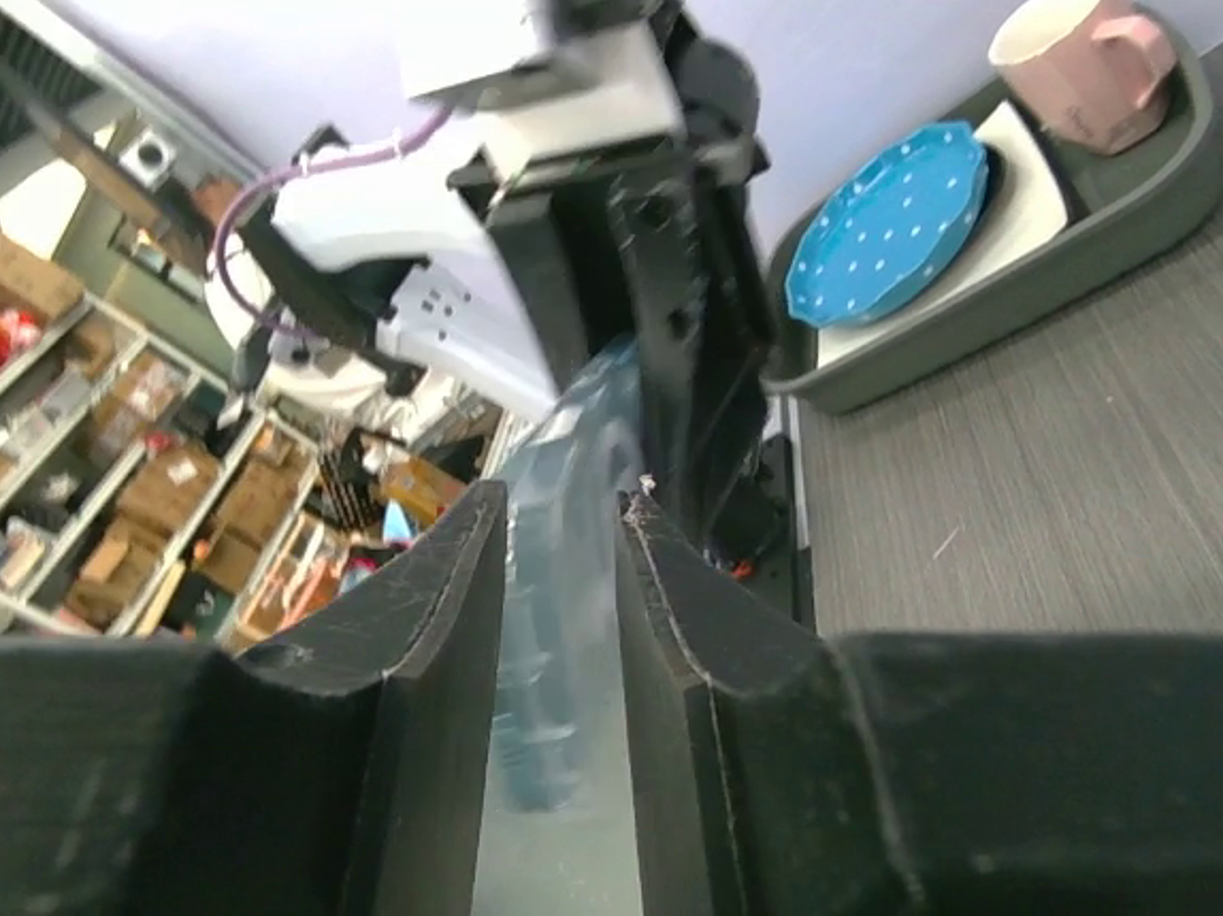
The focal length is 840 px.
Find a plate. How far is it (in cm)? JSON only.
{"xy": [891, 224], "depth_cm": 67.8}
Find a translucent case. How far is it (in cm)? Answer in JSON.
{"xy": [567, 452], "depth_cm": 19.2}
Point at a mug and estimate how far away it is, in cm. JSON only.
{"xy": [1083, 33], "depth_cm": 53.4}
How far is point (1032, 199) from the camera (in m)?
0.587
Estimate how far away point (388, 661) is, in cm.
7.1
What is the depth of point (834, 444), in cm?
65.6
